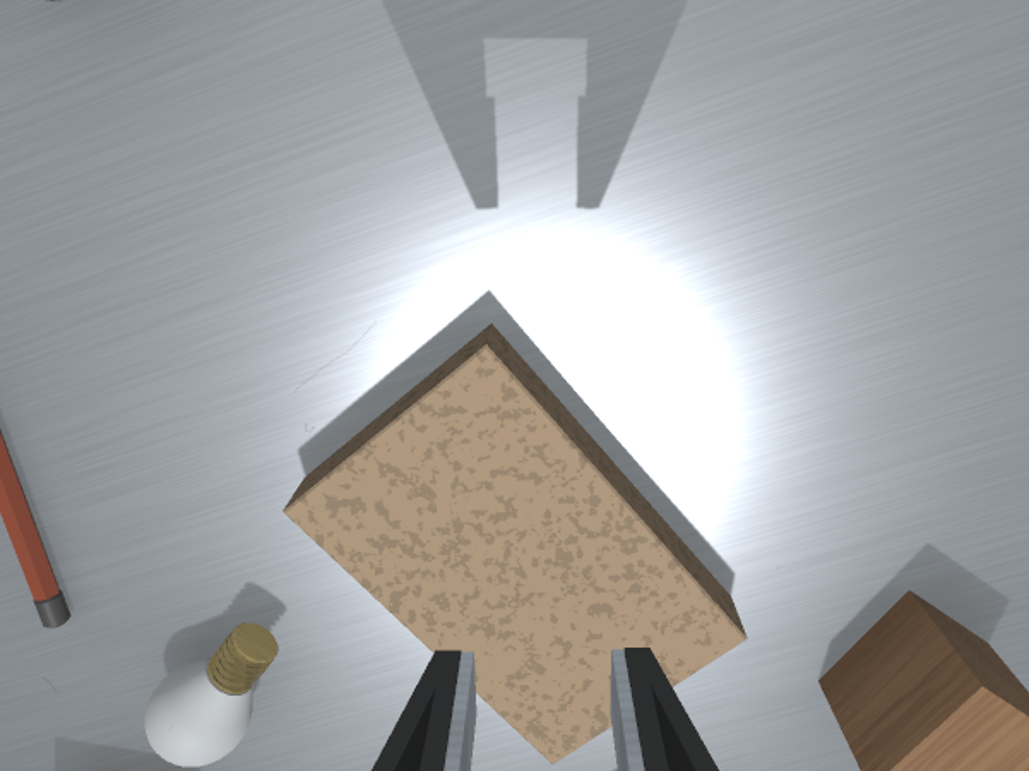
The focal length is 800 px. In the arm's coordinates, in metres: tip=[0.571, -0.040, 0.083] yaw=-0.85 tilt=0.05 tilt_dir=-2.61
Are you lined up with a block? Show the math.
Block: at (939, 717)
Where the gripper would land: (543, 417)
Gap right in the image ≈ 0.118 m
Gap up in the image ≈ -0.089 m
Image right, in the arm's axes = (cos(yaw), sin(yaw)) = (cos(-0.85), sin(-0.85)) = (0.660, -0.751)
Image up, in the arm's axes = (-sin(yaw), cos(yaw)) = (0.751, 0.660)
Move = gap right × image right + gap up × image up = 0.118 × (0.660, -0.751) + (-0.089) × (0.751, 0.660) = (0.011, -0.147) m
Goal = tip + move = (0.571, -0.040) + (0.011, -0.147) = (0.582, -0.187) m
Distance to move = √(0.011² + (-0.147)²) = 0.147 m
Lined up (within 0.02 m)? 0.147 ≥ 0.02, so no
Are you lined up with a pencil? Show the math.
Pencil: at (29, 545)
Where the gripper would land: (543, 417)
Gap right in the image ≈ -0.168 m
Gap up in the image ≈ -0.051 m
Image right, in the arm's axes = (cos(yaw), sin(yaw)) = (cos(-0.85), sin(-0.85)) = (0.660, -0.751)
Image up, in the arm's axes = (-sin(yaw), cos(yaw)) = (0.751, 0.660)
Move = gap right × image right + gap up × image up = -0.168 × (0.660, -0.751) + (-0.051) × (0.751, 0.660) = (-0.149, 0.093) m
Goal = tip + move = (0.571, -0.040) + (-0.149, 0.093) = (0.422, 0.053) m
Distance to move = √((-0.149)² + 0.093²) = 0.176 m
Lined up (within 0.02 m)? 0.176 ≥ 0.02, so no
